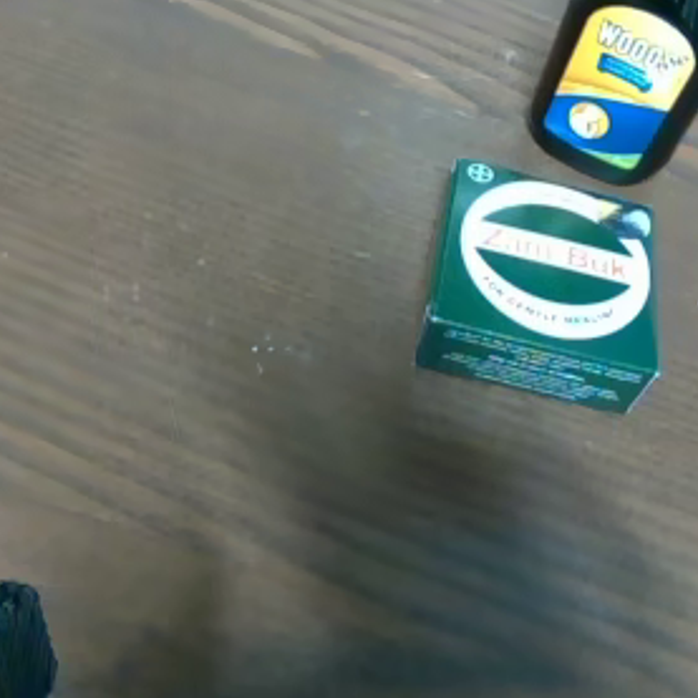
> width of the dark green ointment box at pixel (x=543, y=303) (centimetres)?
Around 6.3 cm.
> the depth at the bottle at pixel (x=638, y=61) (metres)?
Around 0.252 m.
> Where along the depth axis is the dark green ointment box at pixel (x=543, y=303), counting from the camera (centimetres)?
Around 22.4 cm.
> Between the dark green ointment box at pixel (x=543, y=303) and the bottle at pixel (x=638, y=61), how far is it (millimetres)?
Around 88 mm.
